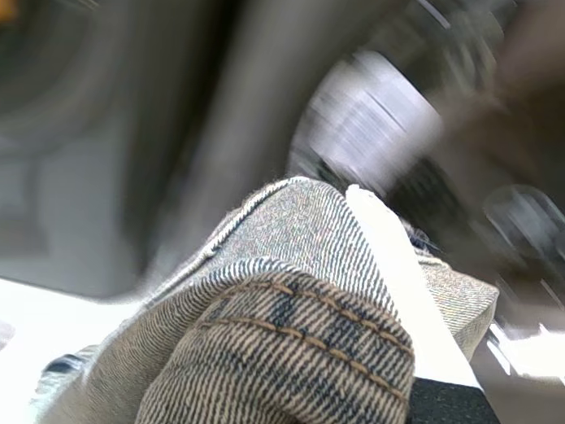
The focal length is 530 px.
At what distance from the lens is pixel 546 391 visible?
665mm

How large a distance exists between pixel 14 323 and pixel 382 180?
64.5cm

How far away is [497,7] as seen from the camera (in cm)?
28.6

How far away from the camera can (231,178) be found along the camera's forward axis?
1.607 feet

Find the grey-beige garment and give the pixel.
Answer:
(284, 325)

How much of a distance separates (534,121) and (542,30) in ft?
0.225

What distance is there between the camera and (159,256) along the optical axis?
28.31 inches

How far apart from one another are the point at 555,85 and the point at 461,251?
0.610 feet

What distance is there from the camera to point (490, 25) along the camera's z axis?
0.296m

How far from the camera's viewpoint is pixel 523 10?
0.283m

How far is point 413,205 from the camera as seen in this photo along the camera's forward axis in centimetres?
42.6

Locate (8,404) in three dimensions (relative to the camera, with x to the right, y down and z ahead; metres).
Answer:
(-0.389, 0.274, 0.732)

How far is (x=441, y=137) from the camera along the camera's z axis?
368 millimetres

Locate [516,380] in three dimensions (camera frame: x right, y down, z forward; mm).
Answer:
(294, 212, 646)

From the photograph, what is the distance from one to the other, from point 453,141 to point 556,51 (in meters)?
0.089
